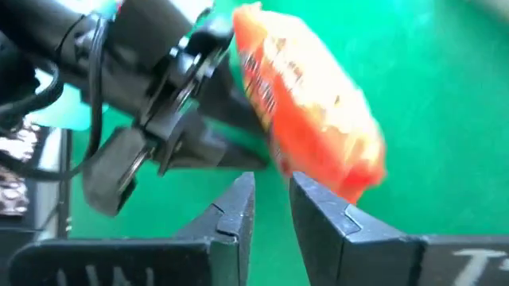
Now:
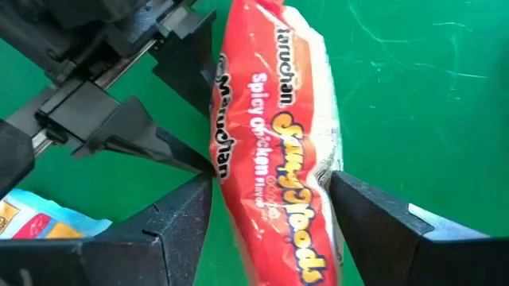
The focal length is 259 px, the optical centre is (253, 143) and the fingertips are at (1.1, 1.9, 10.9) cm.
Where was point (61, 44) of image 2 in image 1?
[146, 85]
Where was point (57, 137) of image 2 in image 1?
[151, 147]
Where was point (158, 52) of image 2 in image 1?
[198, 95]
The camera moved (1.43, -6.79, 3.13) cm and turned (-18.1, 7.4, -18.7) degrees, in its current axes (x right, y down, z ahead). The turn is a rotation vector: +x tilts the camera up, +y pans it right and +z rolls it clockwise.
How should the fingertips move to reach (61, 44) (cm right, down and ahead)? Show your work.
In image 1: (146, 85)
Lens distortion: small
Without the rotation = (146, 85) rotated by (18.1, -7.4, 18.7) degrees = (129, -65)
Parallax in y = -65 − 44 = -109 px
Pixels from centre = -65 − 143 = -208 px
Depth = (focal length × move down − pixels from centre × move ahead) / parallax = (259 × (-6.79) − (-208) × 3.13) / (-109) = (-1758.61 − (-651.04)) / (-109) = -1107.57 / (-109) = 10.2 cm
Right of the camera ≈ -7.7 cm
Down from the camera ≈ -4.0 cm
Offset = (right, down, depth) − fingertips = (-7.7, -4.0, 10.2) − (1.1, 1.9, 10.9) = (-8.8, -5.9, -0.7) cm
Would closing now pinch that exact spot? no
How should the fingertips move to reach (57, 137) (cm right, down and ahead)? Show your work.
In image 1: (151, 147)
Lens distortion: small
Without the rotation = (151, 147) rotated by (18.1, -7.4, 18.7) degrees = (121, 17)
Parallax in y = 17 − 137 = -120 px
Pixels from centre = 17 − 143 = -126 px
Depth = (focal length × move down − pixels from centre × move ahead) / parallax = (259 × (-6.79) − (-126) × 3.13) / (-120) = (-1758.61 − (-394.38)) / (-120) = -1364.23 / (-120) = 11.4 cm
Right of the camera = (x − centre x) × depth / focal length = (57 − 253) × 11.4 / 259 = -8.6 cm
Down from the camera = (y − centre y) × depth / focal length = (137 − 143) × 11.4 / 259 = -0.3 cm
Offset = (right, down, depth) − fingertips = (-8.6, -0.3, 11.4) − (1.1, 1.9, 10.9) = (-9.7, -2.2, 0.5) cm
Would closing now pinch that exact spot? no
